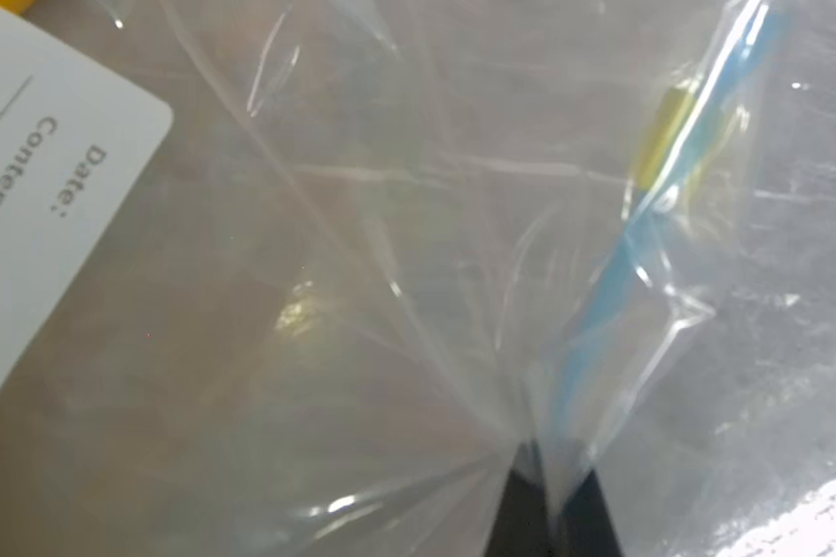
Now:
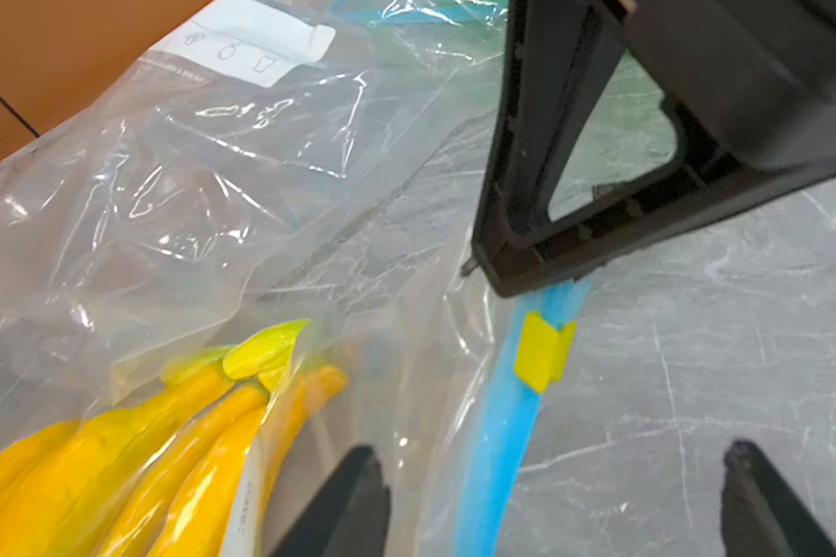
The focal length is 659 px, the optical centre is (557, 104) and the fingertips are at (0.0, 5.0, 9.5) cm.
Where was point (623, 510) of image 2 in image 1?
[789, 303]
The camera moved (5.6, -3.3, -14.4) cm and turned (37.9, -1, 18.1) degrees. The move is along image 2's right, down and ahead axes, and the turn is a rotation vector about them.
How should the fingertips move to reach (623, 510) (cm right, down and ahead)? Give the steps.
Same point in image 1: (789, 303)
Lens distortion: small
Corrected for the turn = (789, 303) rotated by (-37.9, 1, -18.1) degrees = (1112, 851)
Parallax in x = 1112 - 623 = 489 px
Pixels from centre = 1112 - 557 = 555 px
Depth = (focal length * move right - pixels from centre * move ahead) / parallax = (659 * 5.6 - 555 * (-14.4)) / 489 = (3690.4 - (-7992)) / 489 = 11682.4 / 489 = 23.9 cm
Right of the camera: about 2.4 cm
Down from the camera: about 13.8 cm
From the fingertips = (right, down, depth) - fingertips = (2.4, 13.8, 23.9) - (0.0, 5.0, 9.5) = (2.4, 8.8, 14.4) cm
Between the fingers? no
